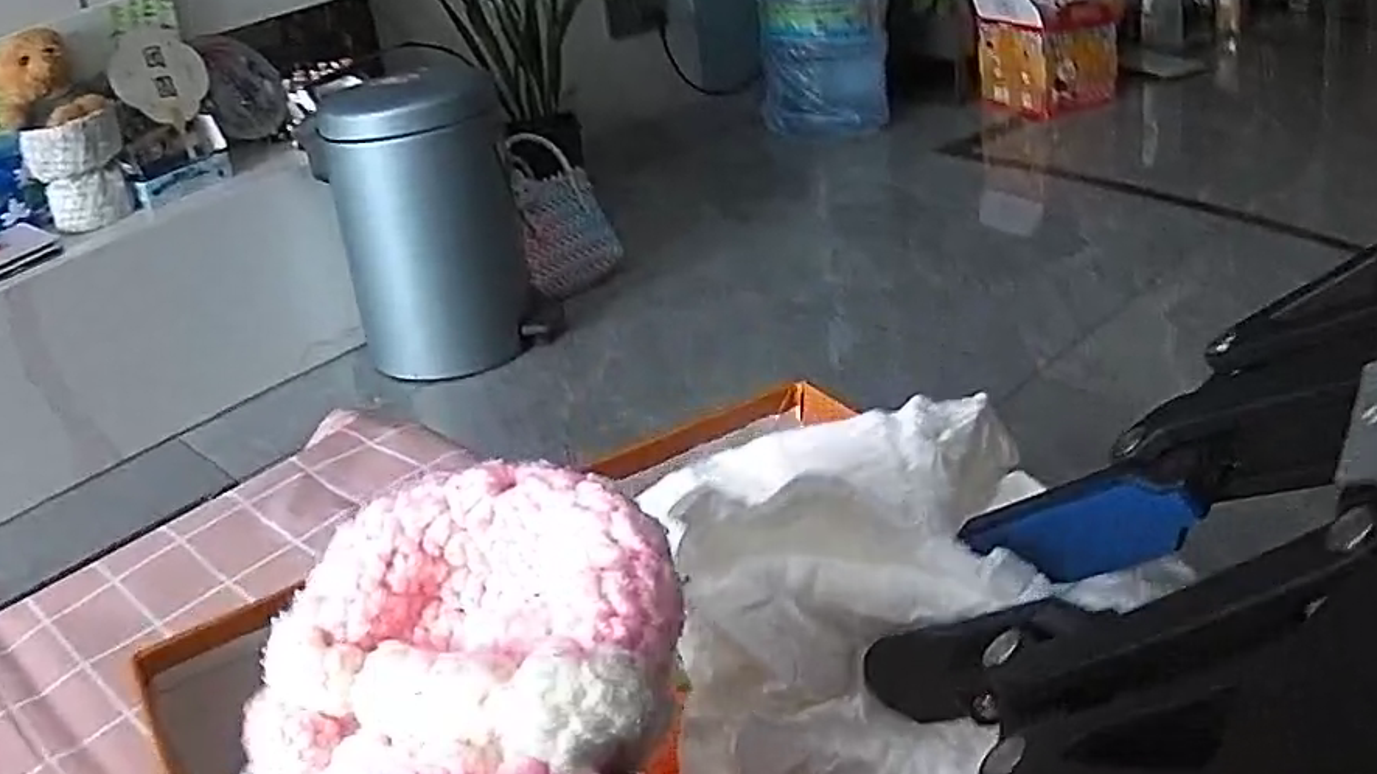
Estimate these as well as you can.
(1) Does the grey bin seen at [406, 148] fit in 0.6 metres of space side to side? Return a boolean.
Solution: True
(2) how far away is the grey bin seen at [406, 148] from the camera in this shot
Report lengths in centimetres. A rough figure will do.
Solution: 144 centimetres.
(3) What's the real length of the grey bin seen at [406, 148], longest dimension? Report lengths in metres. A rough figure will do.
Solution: 0.43 metres.
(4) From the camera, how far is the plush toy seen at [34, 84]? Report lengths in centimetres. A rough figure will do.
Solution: 142 centimetres.
